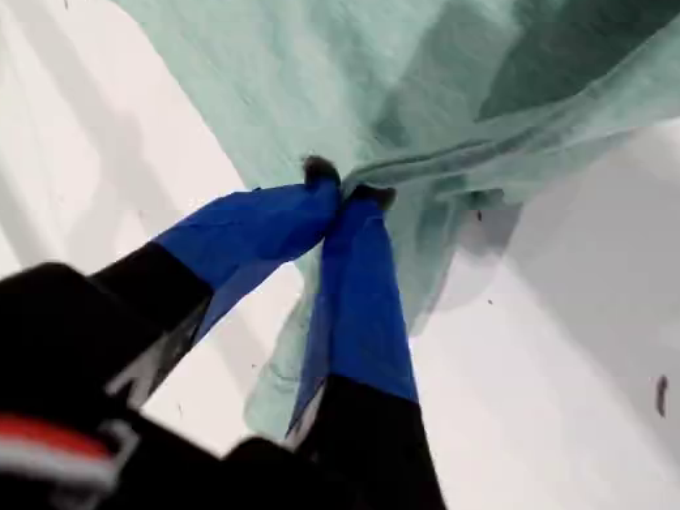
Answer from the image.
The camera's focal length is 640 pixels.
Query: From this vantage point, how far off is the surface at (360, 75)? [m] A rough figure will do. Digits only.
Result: 0.25
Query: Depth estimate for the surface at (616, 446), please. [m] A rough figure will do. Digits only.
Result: 0.22
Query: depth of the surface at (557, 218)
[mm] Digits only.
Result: 215
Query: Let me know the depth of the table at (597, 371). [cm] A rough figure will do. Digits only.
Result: 22
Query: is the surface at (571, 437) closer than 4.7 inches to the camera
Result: No.
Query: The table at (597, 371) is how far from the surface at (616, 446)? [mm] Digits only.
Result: 28
